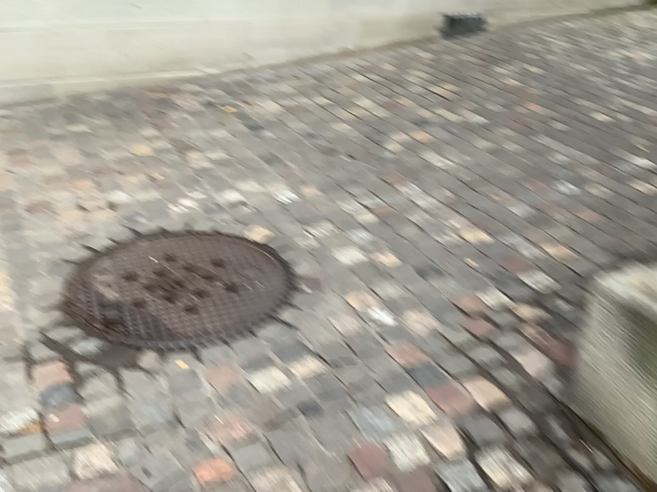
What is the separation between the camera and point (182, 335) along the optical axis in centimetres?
213

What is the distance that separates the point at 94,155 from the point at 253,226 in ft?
3.44

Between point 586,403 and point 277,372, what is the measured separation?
81 centimetres

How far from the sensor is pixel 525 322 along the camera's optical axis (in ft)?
7.40

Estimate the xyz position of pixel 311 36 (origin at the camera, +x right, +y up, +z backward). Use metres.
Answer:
(-0.11, 1.38, -4.79)

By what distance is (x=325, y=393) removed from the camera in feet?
6.33

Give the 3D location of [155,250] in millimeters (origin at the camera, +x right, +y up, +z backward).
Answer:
(-622, -17, -2580)

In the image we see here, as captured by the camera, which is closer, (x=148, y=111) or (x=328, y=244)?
(x=328, y=244)

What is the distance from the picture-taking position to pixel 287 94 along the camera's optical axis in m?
4.13

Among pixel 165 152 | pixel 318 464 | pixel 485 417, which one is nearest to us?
pixel 318 464

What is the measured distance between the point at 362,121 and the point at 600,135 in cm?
119

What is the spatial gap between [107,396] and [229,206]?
1189 millimetres

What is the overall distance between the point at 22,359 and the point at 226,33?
9.72 ft

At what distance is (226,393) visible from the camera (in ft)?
6.27

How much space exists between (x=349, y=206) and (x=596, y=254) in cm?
94

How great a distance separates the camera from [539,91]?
4334 mm

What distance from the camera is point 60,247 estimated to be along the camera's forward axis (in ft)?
8.42

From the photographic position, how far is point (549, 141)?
3.61 meters

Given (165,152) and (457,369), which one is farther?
(165,152)

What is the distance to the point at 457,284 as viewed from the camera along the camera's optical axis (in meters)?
2.44

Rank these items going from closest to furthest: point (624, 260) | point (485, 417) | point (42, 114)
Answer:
1. point (485, 417)
2. point (624, 260)
3. point (42, 114)

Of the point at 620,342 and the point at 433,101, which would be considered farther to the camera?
the point at 433,101

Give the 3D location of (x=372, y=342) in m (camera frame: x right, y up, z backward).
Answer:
(0.13, -0.28, -2.14)
